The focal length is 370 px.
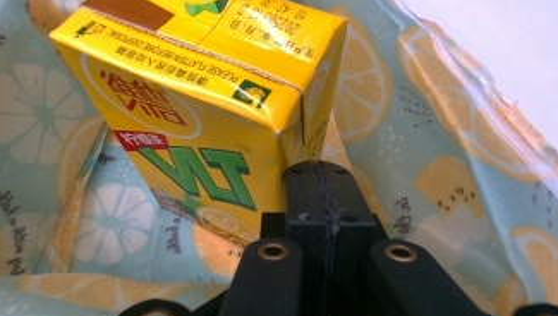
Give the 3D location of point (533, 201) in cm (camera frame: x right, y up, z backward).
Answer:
(5.9, -1.0, -8.6)

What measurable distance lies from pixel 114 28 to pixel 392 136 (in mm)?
91

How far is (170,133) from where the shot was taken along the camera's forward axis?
3.63 inches

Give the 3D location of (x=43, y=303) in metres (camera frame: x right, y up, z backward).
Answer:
(-0.056, -0.035, -0.088)

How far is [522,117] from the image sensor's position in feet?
0.665

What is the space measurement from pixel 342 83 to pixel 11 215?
5.58 inches

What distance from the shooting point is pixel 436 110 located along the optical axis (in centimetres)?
9.4

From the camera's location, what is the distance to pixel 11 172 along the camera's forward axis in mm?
144

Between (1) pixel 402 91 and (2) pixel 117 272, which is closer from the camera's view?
(1) pixel 402 91

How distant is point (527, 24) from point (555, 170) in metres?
0.206

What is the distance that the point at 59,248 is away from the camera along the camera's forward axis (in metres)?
0.166

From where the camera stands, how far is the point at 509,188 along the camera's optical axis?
87 millimetres

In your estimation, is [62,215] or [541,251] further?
[62,215]

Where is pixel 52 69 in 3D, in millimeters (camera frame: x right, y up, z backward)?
(-95, 37, -155)

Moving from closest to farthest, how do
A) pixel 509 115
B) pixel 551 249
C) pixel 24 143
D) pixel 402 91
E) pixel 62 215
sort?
pixel 551 249, pixel 402 91, pixel 24 143, pixel 62 215, pixel 509 115

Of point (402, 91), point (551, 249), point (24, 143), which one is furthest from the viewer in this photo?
point (24, 143)

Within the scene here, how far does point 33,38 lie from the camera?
0.146 m

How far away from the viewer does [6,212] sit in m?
0.147

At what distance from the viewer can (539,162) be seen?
0.093 metres

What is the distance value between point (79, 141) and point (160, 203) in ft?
0.157

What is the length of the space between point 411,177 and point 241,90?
65mm

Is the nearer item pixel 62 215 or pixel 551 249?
pixel 551 249
